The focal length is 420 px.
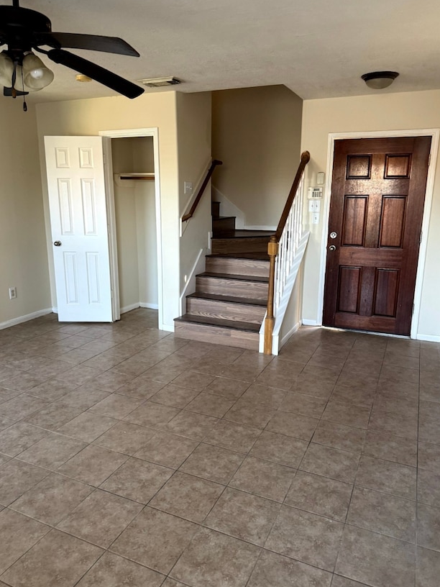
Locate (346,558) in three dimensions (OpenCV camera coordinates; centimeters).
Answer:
(52, 109, 173)

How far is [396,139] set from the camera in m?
4.05

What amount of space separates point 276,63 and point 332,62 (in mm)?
413

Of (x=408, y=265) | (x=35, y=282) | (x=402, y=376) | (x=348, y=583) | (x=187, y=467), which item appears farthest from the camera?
(x=35, y=282)

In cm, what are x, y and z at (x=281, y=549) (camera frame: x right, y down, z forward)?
(26, 108, 177)

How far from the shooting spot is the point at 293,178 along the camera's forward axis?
5.49 meters

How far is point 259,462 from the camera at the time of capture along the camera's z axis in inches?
92.2

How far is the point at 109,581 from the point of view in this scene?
162cm

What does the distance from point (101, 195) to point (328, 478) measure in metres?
3.60

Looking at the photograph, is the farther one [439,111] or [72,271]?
[72,271]

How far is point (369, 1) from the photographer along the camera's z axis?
2.11 m

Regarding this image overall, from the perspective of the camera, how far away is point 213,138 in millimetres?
5909

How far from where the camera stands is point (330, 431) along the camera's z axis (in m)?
2.65

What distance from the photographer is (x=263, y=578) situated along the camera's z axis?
1.65 metres

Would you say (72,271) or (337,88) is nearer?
(337,88)

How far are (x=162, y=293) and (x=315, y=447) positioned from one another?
2549 mm

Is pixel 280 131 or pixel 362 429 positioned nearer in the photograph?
pixel 362 429

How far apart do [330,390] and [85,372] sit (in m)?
1.99

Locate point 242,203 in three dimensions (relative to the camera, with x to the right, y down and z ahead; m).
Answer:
(0.32, -1.26, 5.86)

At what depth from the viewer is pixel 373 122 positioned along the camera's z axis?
13.4 feet

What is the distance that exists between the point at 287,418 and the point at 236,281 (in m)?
1.96

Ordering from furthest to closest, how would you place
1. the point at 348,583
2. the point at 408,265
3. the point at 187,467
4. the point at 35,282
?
the point at 35,282
the point at 408,265
the point at 187,467
the point at 348,583

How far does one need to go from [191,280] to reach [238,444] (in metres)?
2.41
